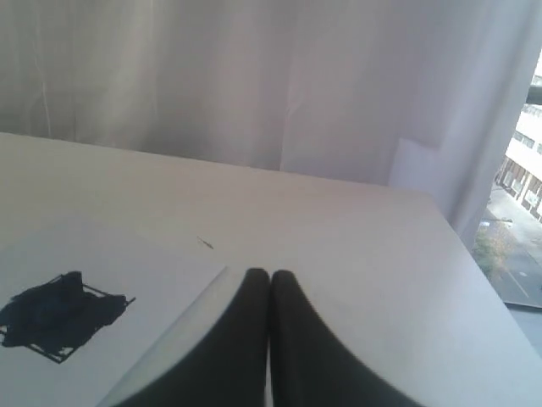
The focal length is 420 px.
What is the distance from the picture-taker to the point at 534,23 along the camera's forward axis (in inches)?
25.86

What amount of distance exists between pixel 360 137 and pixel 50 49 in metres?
0.574

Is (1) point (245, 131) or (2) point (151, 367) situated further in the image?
(1) point (245, 131)

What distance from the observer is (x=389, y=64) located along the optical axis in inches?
27.64

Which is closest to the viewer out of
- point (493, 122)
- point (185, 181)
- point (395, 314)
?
point (395, 314)

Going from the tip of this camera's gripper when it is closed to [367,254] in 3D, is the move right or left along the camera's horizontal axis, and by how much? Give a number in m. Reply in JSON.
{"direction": "right", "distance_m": 0.121}

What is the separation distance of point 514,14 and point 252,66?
422mm

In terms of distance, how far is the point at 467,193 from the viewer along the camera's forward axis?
0.797 m

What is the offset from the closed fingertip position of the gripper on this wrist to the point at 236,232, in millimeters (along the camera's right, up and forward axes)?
(-42, -27, 409)

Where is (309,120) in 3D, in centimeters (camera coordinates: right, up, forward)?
(7.2, 11.9, 76.0)

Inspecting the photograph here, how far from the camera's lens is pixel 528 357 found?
0.390m

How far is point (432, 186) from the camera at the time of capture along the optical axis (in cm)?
79.9

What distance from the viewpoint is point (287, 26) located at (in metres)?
0.685

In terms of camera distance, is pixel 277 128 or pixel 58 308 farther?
pixel 277 128

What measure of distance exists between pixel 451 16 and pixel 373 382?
28.30 inches

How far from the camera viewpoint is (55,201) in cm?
54.7

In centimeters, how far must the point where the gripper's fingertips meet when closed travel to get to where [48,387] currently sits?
26.4

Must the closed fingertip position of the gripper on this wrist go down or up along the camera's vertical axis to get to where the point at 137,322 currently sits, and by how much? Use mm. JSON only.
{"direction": "down", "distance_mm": 88}

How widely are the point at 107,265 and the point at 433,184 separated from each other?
606 millimetres

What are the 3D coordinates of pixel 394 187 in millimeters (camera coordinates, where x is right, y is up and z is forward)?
(240, -3, 808)

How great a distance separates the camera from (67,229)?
1.610 feet

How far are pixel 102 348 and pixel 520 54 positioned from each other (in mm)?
731

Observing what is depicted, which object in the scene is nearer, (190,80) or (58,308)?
(58,308)

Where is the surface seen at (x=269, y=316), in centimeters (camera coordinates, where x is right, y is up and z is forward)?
(0.0, -3.1, 9.9)

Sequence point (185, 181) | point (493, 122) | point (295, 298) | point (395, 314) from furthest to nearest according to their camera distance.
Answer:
point (493, 122) → point (185, 181) → point (395, 314) → point (295, 298)

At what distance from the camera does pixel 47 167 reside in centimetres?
63.9

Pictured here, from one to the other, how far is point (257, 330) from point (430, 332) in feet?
1.243
